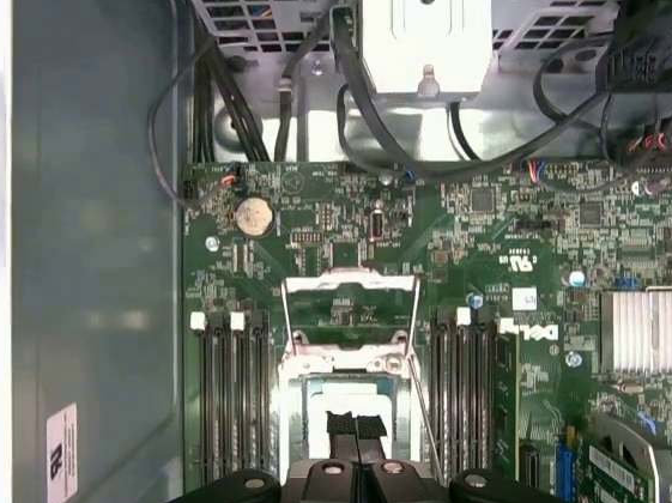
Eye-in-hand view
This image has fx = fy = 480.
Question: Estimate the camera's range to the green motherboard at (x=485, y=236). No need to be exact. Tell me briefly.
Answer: About 259 millimeters from the camera.

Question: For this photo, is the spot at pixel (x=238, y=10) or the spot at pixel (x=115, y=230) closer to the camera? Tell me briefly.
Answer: It looks like the spot at pixel (x=115, y=230) is nearer.

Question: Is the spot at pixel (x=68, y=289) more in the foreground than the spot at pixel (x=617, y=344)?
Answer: Yes.

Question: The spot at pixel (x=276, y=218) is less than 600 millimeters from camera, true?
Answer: Yes.

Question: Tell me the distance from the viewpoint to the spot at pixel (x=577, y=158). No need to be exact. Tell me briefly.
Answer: That's 265 millimeters.

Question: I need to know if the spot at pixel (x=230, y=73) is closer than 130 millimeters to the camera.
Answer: No.

